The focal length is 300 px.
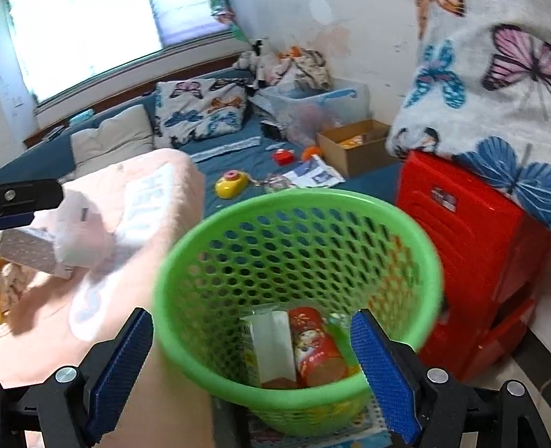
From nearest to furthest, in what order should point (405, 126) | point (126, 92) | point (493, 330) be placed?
1. point (493, 330)
2. point (405, 126)
3. point (126, 92)

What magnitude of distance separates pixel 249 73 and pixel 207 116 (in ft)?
1.48

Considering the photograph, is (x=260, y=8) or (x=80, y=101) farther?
(x=80, y=101)

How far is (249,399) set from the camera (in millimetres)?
173

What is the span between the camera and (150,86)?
2054 mm

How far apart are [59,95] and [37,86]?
32.4cm

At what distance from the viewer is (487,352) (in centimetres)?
50.5

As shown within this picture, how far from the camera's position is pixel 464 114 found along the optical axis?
442mm

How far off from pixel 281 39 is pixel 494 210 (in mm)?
1728

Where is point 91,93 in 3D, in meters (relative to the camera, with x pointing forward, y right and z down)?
(2.185, -1.621, -1.200)

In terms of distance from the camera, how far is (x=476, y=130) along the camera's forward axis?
411 mm

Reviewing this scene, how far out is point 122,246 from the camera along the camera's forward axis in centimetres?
35.4

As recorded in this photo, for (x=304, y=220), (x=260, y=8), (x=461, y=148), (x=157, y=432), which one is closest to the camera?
(x=157, y=432)

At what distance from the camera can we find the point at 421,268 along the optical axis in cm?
25.6

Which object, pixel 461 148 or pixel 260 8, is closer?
pixel 461 148

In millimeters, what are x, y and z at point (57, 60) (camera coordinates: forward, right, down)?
(1989, -1996, -1562)

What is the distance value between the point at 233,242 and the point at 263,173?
800 mm

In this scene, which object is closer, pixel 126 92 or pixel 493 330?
pixel 493 330

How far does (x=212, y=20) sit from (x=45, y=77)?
1.70 metres

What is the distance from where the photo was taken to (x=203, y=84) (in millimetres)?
1802

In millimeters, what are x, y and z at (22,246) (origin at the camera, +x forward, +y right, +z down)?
(257, -286, 24)

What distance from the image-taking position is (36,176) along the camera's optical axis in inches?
67.66

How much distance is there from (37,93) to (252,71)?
2.15 m
